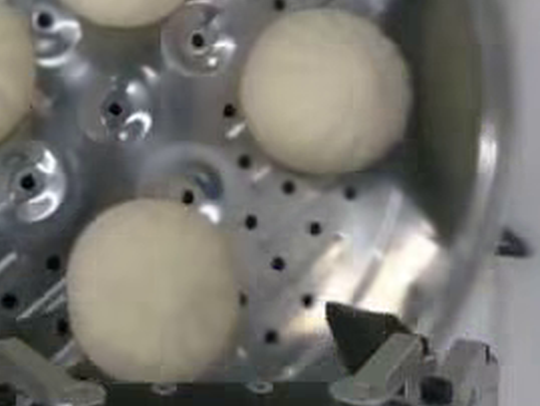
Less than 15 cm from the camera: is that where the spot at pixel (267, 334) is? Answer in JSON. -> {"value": false}
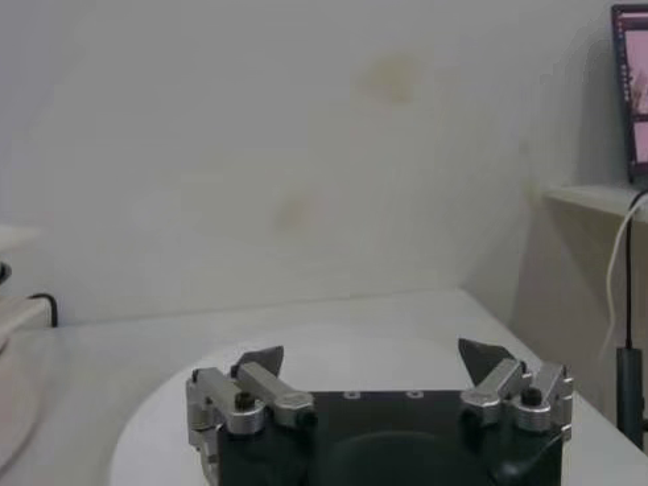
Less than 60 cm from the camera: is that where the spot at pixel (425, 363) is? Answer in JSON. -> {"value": true}
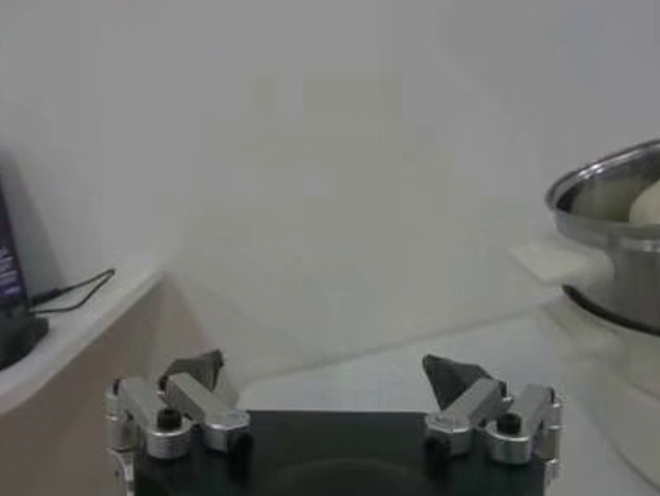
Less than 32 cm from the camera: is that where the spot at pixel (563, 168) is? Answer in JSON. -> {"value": false}
